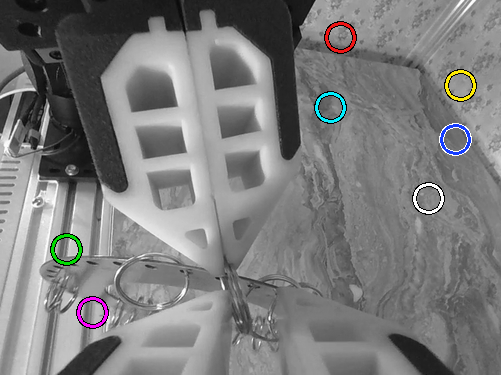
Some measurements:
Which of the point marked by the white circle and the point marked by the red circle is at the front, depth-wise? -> the point marked by the white circle
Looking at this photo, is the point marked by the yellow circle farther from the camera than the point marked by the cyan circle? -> yes
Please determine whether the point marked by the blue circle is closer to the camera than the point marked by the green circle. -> no
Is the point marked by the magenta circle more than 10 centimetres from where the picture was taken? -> yes
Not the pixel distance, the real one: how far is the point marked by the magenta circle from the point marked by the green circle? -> 7.3 centimetres
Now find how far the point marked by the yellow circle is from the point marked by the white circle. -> 37.9 centimetres
